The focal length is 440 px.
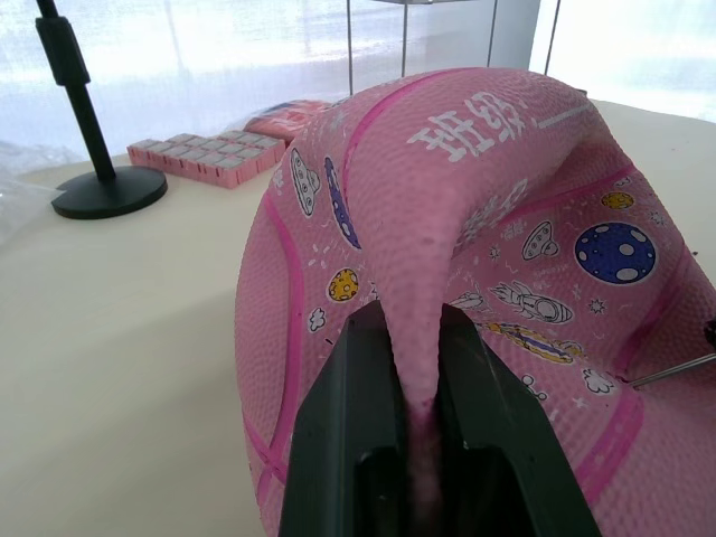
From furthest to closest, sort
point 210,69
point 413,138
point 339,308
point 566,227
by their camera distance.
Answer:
point 210,69 → point 566,227 → point 339,308 → point 413,138

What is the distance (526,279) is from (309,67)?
1.977 feet

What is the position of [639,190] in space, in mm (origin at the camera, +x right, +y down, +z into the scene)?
(99, -27, 156)

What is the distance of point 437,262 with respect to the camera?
0.230ft

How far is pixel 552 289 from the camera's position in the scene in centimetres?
14.8

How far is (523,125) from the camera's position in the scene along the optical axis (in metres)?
0.101

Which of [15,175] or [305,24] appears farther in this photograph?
[305,24]

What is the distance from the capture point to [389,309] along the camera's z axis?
69 mm

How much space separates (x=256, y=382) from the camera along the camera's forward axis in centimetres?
12.0

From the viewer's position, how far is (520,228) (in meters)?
0.153

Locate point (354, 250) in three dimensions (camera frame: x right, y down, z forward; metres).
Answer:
(-0.002, -0.004, 0.111)

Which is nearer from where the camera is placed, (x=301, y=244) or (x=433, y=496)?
(x=433, y=496)

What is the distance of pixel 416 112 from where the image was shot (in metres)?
0.091

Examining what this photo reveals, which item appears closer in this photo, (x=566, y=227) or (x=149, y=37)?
(x=566, y=227)

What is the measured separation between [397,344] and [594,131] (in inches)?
4.73

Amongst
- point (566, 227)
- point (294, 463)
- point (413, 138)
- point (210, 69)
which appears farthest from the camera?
point (210, 69)

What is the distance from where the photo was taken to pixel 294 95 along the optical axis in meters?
0.656

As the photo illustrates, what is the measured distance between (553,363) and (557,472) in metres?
0.050

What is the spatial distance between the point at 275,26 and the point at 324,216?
577 millimetres

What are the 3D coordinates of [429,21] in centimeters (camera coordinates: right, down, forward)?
(11.3, -40.7, 72.7)

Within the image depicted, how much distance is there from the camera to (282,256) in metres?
0.130

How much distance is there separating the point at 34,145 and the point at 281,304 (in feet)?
1.661
